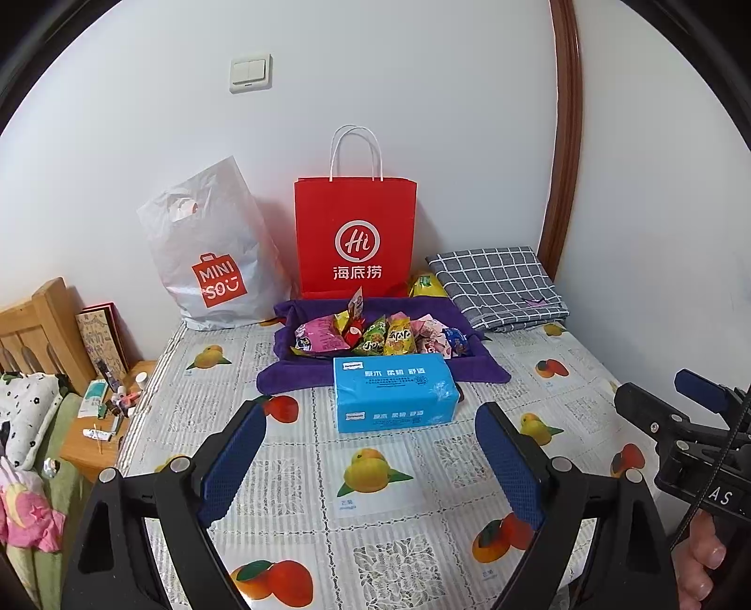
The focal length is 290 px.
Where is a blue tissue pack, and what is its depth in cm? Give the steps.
Pixel: (381, 392)
Opposite edges: (335, 395), (456, 387)
Size in the image = √((456 − 335)² + (395 − 387)²) = 121 px
Real size ≈ 15.0 cm
Depth = focal length × real size ÷ size in the image = 290 × 15.0 ÷ 121 = 36.0 cm
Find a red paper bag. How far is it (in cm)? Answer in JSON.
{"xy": [356, 225], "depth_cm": 50.7}
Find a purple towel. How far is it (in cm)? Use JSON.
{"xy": [293, 371], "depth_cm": 39.7}
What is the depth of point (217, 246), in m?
0.43
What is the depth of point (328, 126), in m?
0.48
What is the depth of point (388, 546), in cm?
22.4
